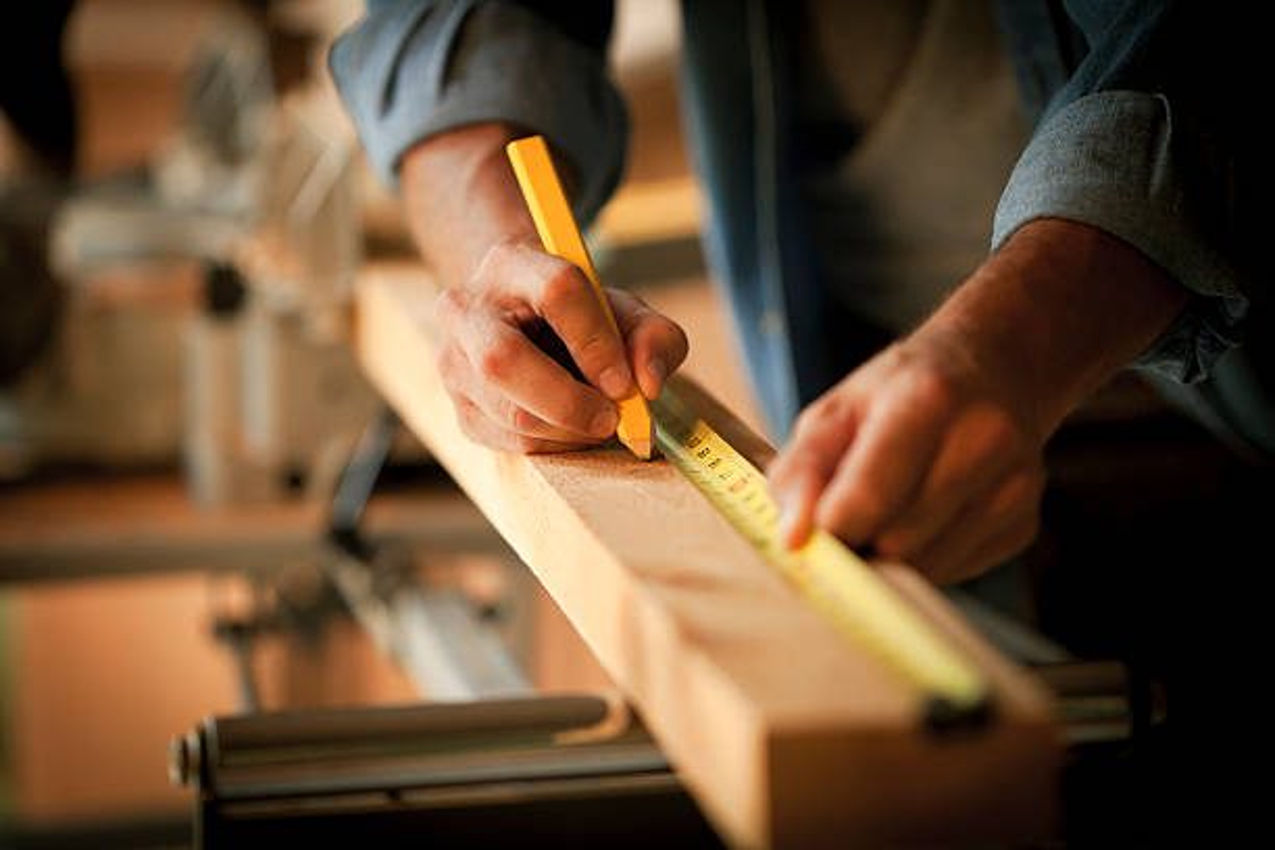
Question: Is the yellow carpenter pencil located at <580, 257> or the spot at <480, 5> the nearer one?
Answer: The yellow carpenter pencil located at <580, 257>.

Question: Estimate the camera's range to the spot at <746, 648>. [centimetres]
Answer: 60.8 centimetres.

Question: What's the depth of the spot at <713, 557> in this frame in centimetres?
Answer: 67.9 centimetres.

